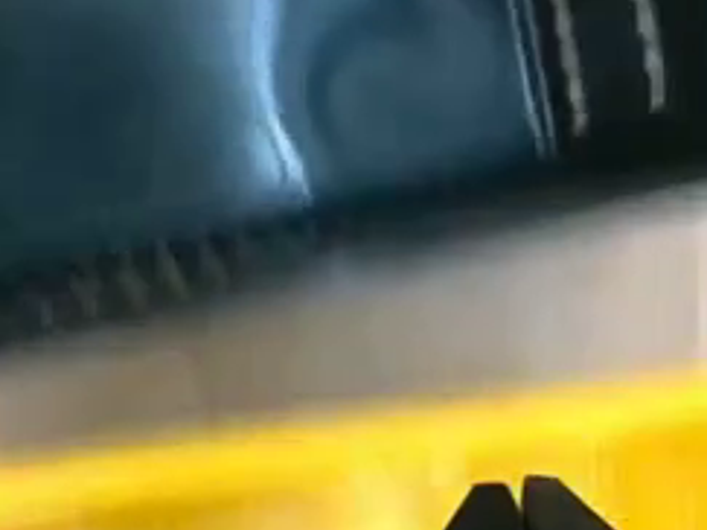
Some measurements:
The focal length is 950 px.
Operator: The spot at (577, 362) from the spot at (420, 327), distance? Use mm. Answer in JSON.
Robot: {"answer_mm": 46}
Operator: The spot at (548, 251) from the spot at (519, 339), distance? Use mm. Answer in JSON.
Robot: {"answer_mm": 25}
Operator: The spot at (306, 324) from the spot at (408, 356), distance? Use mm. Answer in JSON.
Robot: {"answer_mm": 27}
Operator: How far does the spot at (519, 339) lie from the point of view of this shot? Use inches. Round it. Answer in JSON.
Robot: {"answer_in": 10}
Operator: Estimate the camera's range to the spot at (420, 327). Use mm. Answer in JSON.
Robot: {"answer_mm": 244}
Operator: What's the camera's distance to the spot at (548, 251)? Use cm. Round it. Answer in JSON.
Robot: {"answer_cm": 25}
